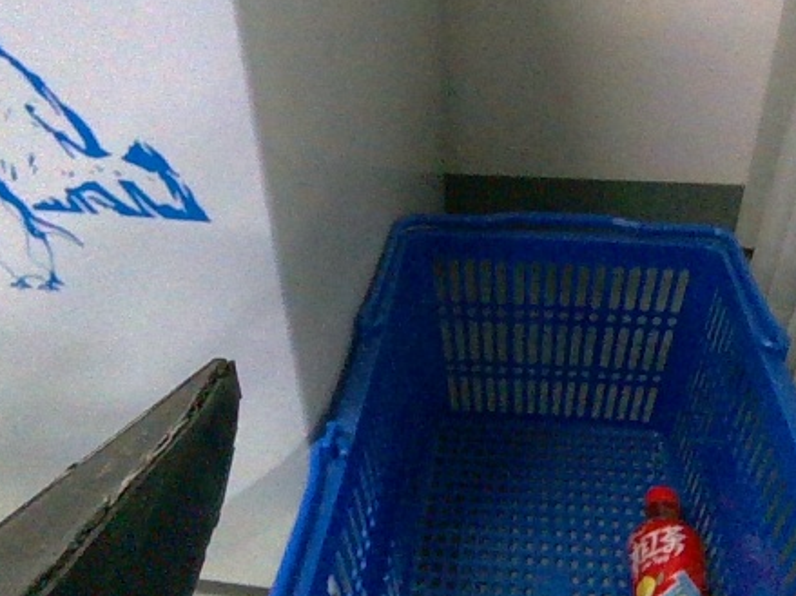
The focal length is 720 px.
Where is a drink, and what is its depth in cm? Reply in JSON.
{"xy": [668, 573], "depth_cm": 60.2}
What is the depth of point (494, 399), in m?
0.789
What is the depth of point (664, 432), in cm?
76.1
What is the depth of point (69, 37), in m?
0.331
